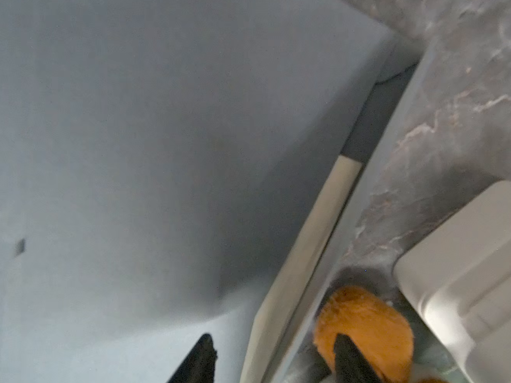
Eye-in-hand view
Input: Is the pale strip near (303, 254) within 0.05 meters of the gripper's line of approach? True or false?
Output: True.
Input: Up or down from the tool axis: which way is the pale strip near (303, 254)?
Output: Up.
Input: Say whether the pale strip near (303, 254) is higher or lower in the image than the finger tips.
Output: Higher.
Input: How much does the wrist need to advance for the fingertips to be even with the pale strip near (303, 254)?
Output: Roughly 22 millimeters.
